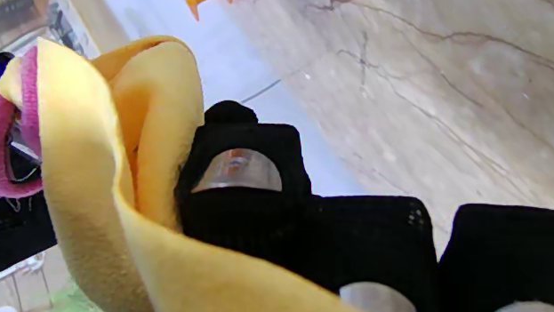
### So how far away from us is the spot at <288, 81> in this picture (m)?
around 0.519 metres

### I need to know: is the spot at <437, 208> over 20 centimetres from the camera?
yes

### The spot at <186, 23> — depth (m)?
around 0.613 metres

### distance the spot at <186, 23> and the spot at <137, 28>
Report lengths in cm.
around 6.5 centimetres

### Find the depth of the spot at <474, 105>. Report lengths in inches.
around 8.6 inches

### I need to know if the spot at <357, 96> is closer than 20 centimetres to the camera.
no

